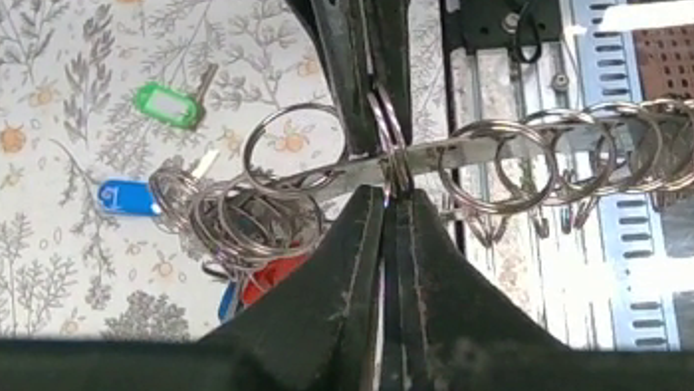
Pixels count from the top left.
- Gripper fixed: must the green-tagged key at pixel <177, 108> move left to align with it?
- no
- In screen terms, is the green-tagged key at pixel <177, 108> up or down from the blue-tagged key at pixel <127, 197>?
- up
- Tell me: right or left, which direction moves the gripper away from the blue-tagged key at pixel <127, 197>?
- right
